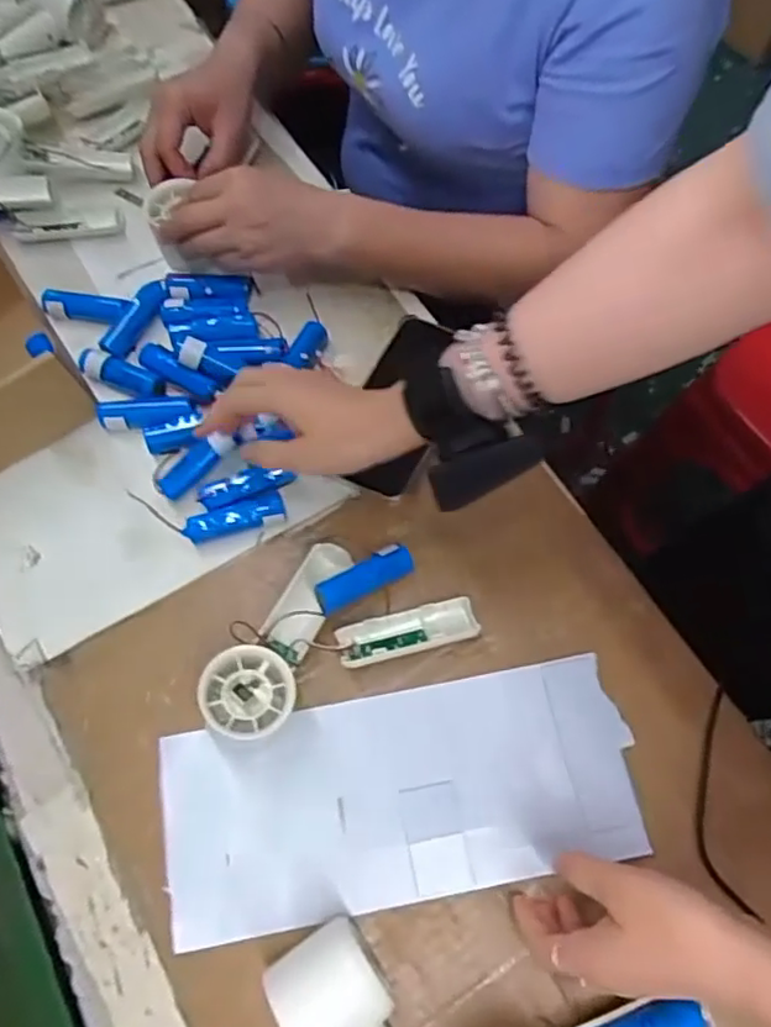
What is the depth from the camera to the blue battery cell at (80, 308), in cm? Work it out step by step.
Edges: (40, 300), (126, 312)
Actual size across the view ≈ 7.4 cm
Size in the image = √((126 − 40)² + (312 − 300)²) = 87 px
Focal length ≈ 730 px
Distance from the camera = focal length × actual size ÷ size in the image = 730 × 7.4 ÷ 87 = 62.1 cm
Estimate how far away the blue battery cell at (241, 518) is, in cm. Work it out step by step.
Edges: (182, 535), (284, 504)
Actual size across the view ≈ 8.0 cm
Size in the image = √((284 − 182)² + (535 − 504)²) = 107 px
Distance from the camera = focal length × actual size ÷ size in the image = 730 × 8.0 ÷ 107 = 54.6 cm
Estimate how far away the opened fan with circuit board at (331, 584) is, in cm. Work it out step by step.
Edges: (204, 722), (466, 597)
Actual size across the view ≈ 19.6 cm
Size in the image = √((466 − 204)² + (722 − 597)²) = 290 px
Distance from the camera = focal length × actual size ÷ size in the image = 730 × 19.6 ÷ 290 = 49.3 cm
